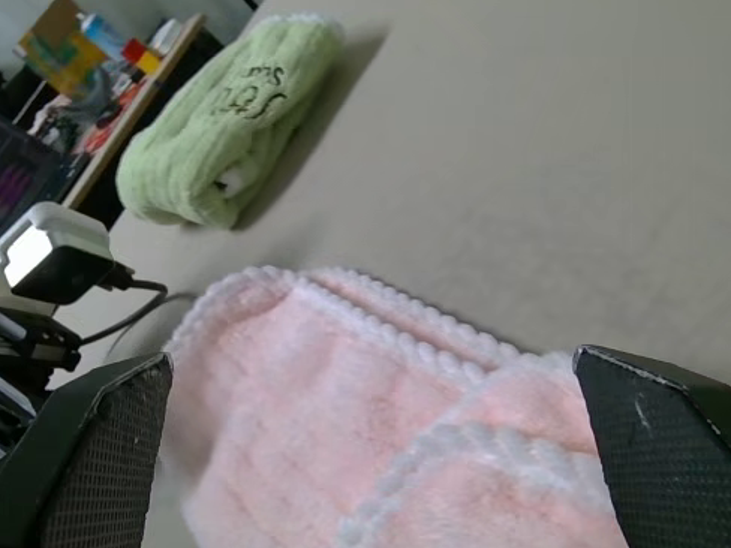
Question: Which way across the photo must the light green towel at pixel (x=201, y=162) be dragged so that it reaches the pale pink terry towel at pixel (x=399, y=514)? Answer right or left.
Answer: right

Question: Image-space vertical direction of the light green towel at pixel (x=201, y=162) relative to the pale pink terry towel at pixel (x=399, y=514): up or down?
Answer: up

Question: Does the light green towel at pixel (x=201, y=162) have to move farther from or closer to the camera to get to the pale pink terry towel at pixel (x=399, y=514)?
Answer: closer

